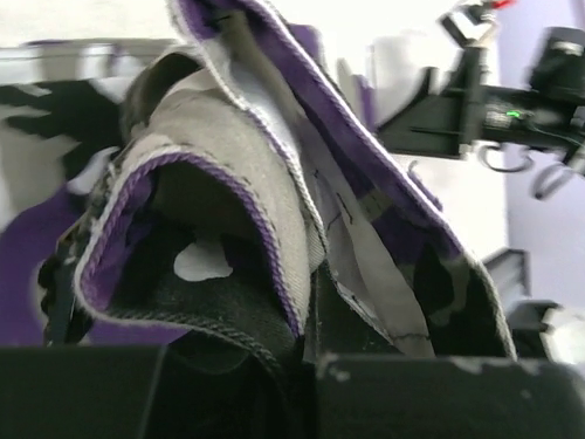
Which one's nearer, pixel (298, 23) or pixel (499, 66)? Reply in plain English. I'd say pixel (298, 23).
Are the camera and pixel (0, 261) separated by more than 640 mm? no
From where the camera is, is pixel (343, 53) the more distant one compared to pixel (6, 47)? yes
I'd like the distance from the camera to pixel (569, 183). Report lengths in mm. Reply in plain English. Around 800 mm.
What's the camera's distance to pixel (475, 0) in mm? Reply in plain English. Estimated at 436 mm.
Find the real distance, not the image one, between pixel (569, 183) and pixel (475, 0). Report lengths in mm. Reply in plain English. My estimate is 507 mm.
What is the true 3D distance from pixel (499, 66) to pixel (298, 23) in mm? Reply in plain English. It's about 553 mm.
